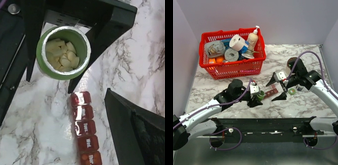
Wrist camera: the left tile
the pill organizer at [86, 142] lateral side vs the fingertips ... right
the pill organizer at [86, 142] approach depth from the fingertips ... 2.0 inches
